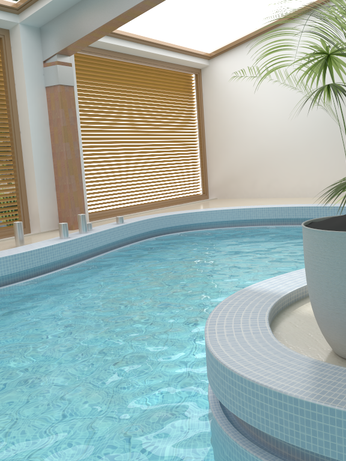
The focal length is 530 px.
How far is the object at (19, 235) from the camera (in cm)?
682.4
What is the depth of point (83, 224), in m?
7.122
